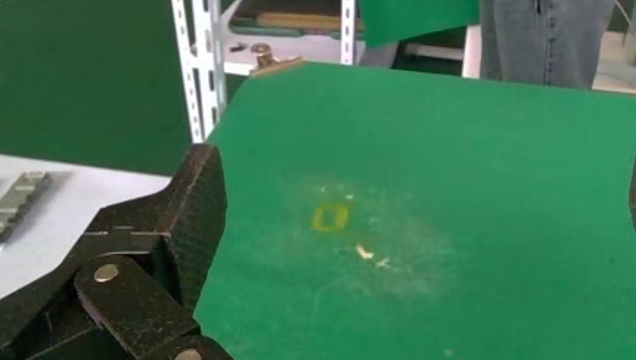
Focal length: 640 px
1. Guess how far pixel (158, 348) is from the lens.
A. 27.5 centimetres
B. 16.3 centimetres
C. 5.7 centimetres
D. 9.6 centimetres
D
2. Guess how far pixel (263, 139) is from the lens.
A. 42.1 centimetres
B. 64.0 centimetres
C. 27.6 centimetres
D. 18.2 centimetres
B
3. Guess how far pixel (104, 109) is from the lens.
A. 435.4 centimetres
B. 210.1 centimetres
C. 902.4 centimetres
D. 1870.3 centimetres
B
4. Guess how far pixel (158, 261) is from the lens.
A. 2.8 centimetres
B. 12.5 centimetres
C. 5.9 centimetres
B
